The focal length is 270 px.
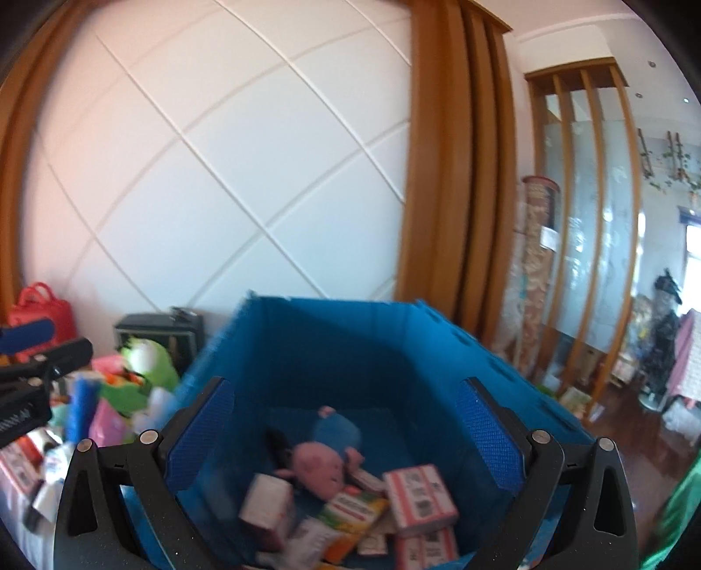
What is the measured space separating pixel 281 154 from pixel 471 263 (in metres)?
0.702

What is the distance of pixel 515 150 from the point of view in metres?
0.779

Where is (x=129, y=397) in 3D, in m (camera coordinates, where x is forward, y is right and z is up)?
(0.400, -0.447, -0.201)

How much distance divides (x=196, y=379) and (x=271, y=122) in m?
0.738

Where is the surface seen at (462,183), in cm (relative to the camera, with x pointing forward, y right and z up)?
(75.0, 37.1, 36.9)

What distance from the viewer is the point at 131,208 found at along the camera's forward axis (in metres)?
0.572

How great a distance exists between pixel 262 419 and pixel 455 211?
0.784 meters

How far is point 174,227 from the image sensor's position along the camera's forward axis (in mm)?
641

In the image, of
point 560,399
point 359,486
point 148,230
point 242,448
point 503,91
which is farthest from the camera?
point 560,399

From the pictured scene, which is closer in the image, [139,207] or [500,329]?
[139,207]

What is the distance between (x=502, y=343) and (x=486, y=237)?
46.1 centimetres

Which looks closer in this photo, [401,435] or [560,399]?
[401,435]

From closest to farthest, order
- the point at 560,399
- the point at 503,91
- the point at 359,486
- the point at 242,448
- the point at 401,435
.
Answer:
1. the point at 242,448
2. the point at 359,486
3. the point at 401,435
4. the point at 503,91
5. the point at 560,399

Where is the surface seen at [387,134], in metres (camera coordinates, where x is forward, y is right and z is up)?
(0.772, 0.140, 0.547)

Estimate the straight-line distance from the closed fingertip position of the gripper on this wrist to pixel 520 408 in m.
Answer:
0.260

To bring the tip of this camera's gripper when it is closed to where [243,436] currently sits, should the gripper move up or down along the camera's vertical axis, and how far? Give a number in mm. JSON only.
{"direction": "down", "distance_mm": 172}

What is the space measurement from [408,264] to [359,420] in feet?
1.544

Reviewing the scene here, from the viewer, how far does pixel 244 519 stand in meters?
0.227

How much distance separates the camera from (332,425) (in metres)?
0.470

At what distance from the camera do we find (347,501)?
13.38 inches

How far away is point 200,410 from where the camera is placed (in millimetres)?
79

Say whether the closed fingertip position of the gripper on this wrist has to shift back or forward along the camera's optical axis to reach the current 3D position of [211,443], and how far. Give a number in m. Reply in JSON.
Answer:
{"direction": "back", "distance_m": 0.047}

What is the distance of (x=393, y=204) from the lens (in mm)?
847

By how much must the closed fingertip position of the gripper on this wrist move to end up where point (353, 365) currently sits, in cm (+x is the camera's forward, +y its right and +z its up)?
(48.6, 1.7, -11.7)

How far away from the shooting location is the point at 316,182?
748 millimetres

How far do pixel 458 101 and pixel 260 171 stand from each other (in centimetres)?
68.7

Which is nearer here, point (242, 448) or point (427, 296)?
point (242, 448)
